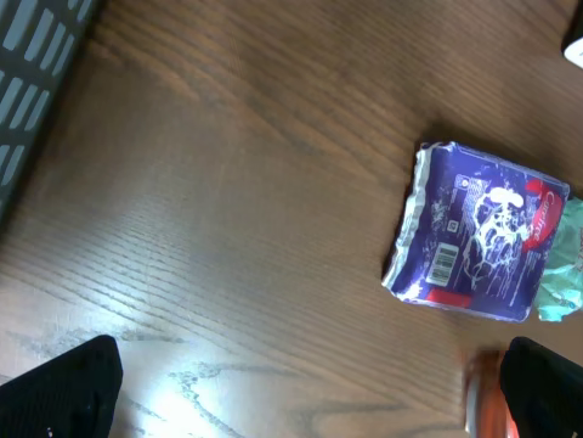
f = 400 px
How far away does the spot at [122, 225] sit from the point where this was shot? [millimeters]

~308 millimetres.

Estimate the camera's range to the spot at [579, 163]. [millimeters]

~376 millimetres.

The spot at [196, 192] — depth? [millimeters]

~315 millimetres.

What's the depth to the spot at [100, 287]? [millimeters]

~311 millimetres.

What's the z-distance of the spot at [32, 270] from the camera? [millimeters]

~301 millimetres.

Estimate depth: the spot at [186, 246]. [millimeters]

~318 millimetres.

Depth estimate for the spot at [435, 76], please. [millimeters]

~338 millimetres.

